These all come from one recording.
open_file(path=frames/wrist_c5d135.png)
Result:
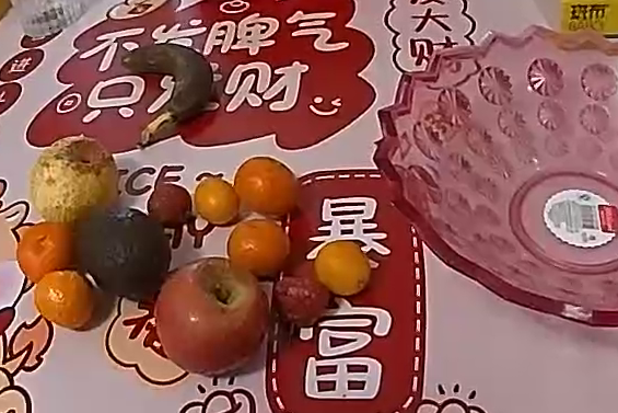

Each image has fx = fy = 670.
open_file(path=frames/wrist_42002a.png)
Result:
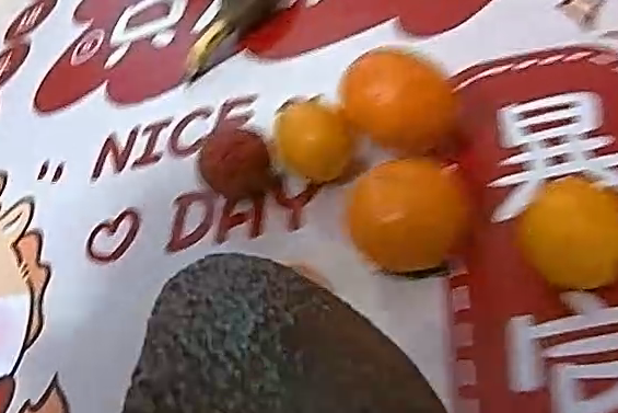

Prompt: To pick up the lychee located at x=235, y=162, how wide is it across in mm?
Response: 30

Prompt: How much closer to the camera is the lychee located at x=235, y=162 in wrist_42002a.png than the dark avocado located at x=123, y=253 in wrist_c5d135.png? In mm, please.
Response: 146

